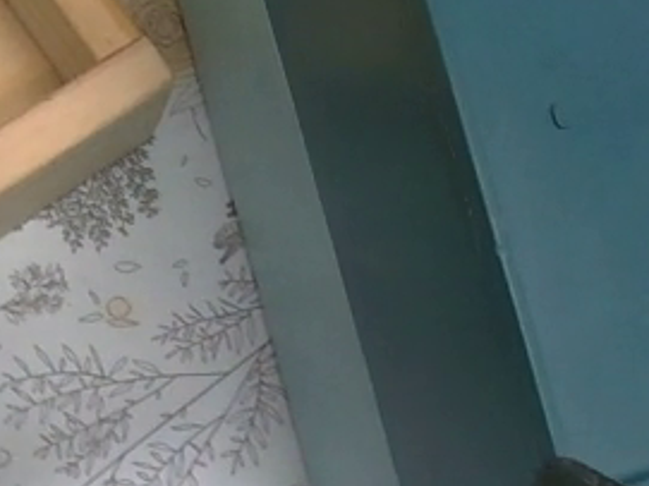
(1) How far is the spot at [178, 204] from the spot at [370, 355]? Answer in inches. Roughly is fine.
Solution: 4 in
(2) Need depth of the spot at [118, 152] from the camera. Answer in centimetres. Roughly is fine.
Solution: 31 cm
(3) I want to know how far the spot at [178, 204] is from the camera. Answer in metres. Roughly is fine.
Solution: 0.32 m
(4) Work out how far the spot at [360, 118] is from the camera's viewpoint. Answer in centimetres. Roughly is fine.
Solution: 21 cm
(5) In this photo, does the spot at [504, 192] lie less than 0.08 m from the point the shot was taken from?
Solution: No
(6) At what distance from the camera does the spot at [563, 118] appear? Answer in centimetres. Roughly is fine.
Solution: 18 cm
